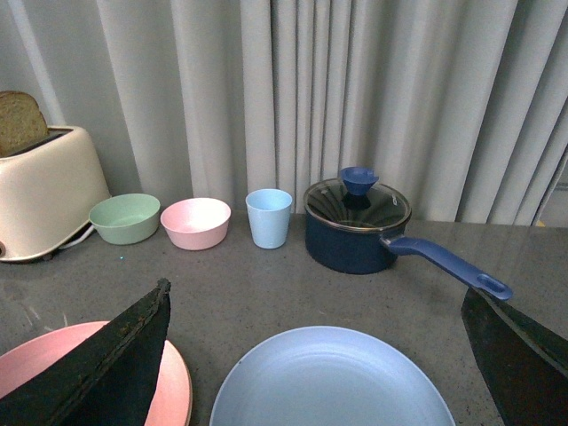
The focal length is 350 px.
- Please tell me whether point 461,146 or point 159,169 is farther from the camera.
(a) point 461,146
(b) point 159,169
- b
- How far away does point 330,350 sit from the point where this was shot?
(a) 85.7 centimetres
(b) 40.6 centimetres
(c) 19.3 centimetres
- b
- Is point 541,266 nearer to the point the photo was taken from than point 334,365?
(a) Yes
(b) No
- b
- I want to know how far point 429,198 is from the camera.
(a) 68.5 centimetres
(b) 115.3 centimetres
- a
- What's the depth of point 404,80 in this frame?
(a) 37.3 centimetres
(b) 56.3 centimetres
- b
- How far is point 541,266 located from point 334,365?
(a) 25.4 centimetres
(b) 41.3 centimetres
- b
